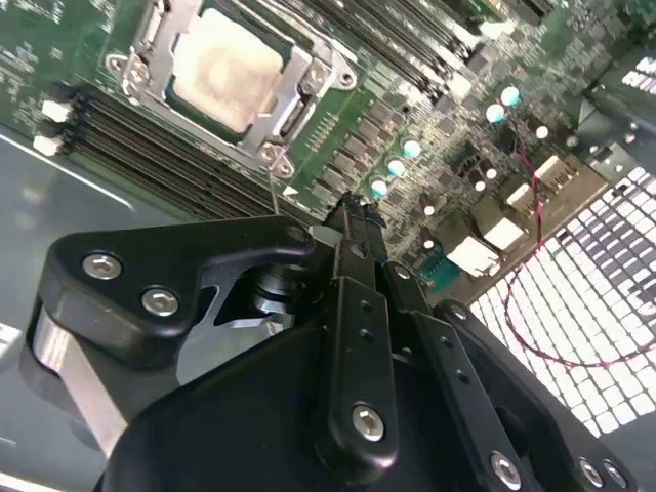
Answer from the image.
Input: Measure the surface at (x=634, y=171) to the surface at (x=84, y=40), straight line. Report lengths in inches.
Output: about 9.8 in
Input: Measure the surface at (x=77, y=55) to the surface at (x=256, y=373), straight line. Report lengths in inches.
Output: about 7.6 in
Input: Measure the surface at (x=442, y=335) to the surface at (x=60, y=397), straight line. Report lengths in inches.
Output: about 3.2 in
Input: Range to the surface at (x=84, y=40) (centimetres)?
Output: about 18.5 cm
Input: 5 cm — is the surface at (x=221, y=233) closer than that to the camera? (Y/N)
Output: N
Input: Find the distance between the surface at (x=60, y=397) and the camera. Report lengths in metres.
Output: about 0.078 m
